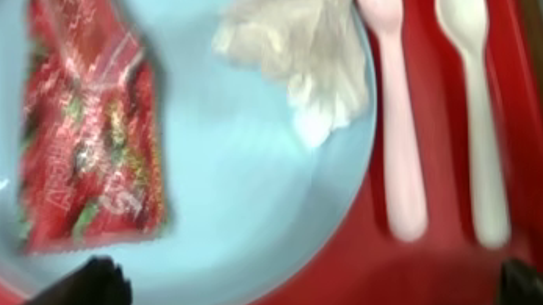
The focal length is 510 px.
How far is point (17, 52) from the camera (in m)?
0.204
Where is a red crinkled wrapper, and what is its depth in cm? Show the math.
Location: (89, 165)
Opposite edges: (25, 85), (153, 73)
Apparent size = √((153 - 25)² + (85 - 73)²) = 129 px
Physical size ≈ 4.9 cm
Distance from the camera = focal length · physical size / apparent size = 510 · 4.9 / 129 = 19.4 cm
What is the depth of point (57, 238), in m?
0.196
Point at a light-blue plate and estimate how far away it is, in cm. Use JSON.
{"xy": [260, 191], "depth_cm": 23.3}
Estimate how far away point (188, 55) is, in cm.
22.9
